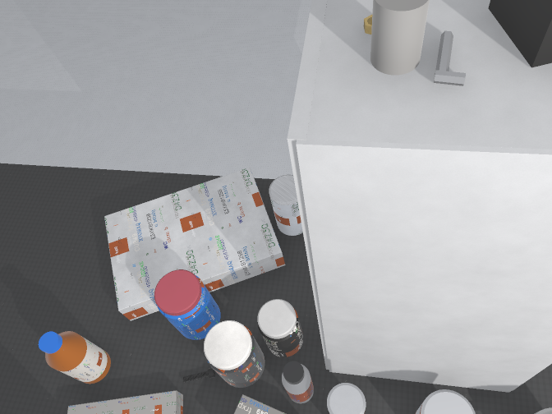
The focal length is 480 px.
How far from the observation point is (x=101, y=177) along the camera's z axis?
1.09 metres

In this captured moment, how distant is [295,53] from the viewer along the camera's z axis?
7.346ft

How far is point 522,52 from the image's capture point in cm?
30.8

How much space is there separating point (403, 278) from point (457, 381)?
1.296 feet

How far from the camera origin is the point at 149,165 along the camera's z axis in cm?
199.3

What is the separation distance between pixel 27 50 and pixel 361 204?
2656 mm

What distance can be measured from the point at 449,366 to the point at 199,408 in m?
0.41

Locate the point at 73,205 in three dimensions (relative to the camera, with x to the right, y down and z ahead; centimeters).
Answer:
(-43.7, -0.3, 105.4)

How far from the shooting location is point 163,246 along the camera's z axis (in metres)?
0.90

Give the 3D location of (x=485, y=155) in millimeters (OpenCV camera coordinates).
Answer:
(123, -30, 277)

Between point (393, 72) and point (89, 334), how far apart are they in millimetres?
784

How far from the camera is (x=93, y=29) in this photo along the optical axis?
8.293ft

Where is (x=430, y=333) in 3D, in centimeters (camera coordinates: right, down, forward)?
(18.2, 15.0, 56.1)

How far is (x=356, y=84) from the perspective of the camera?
315 mm

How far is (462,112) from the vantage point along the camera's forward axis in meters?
0.29

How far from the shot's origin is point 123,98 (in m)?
2.22

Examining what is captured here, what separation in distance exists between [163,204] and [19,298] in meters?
0.33

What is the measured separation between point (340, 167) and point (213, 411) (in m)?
0.62
